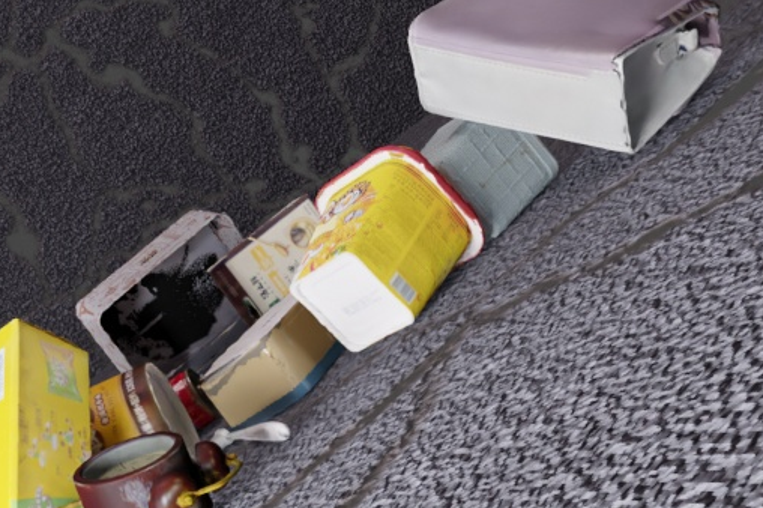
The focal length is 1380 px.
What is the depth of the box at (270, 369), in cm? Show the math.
Edge pixels: (221, 416), (320, 323)
True span ~ 11.0 cm
Span in the image = sqrt((320 - 221)**2 + (416 - 323)**2) = 136 px
Distance from the camera = focal length * true span / span in the image = 1380 * 11.0 / 136 = 111.6 cm
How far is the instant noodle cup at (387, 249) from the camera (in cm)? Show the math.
Edge pixels: (443, 177), (310, 312)
True span ~ 14.5 cm
Span in the image = sqrt((443 - 310)**2 + (312 - 177)**2) = 190 px
Distance from the camera = focal length * true span / span in the image = 1380 * 14.5 / 190 = 105.3 cm
